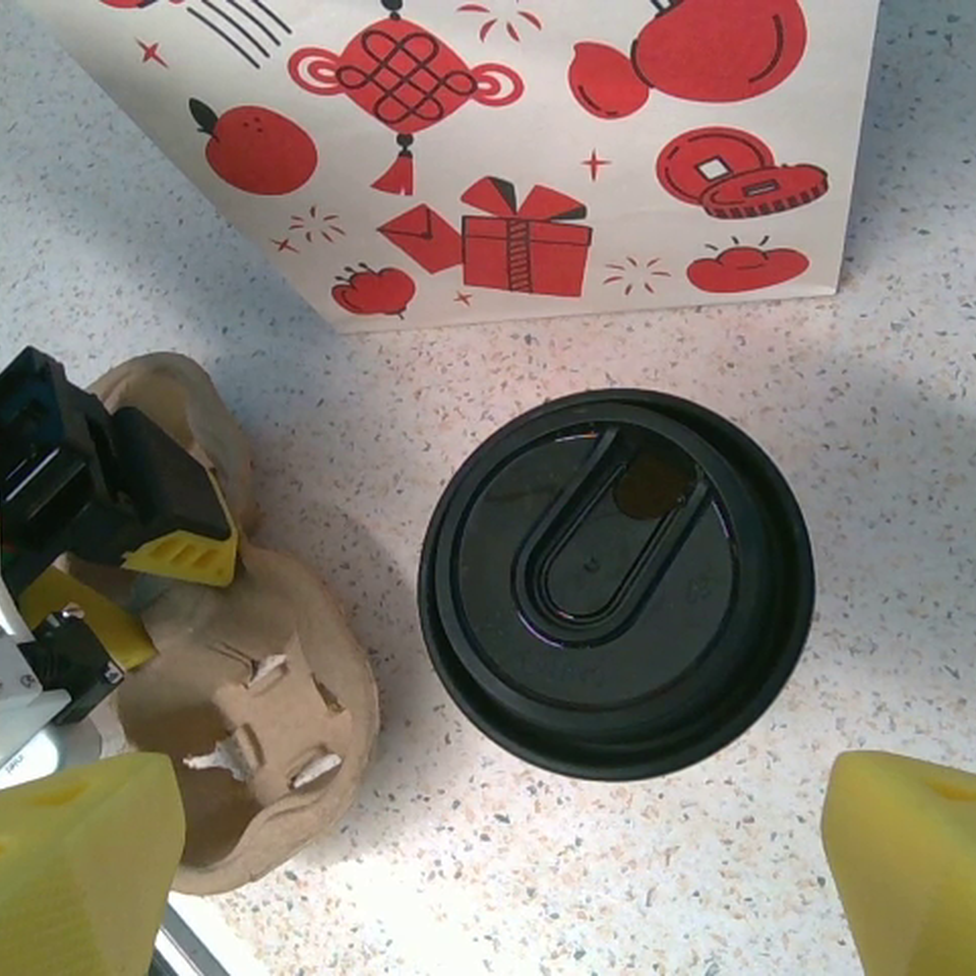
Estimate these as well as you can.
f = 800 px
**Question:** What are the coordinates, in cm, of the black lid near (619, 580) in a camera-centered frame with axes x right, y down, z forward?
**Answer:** [2.7, 1.8, 16.8]

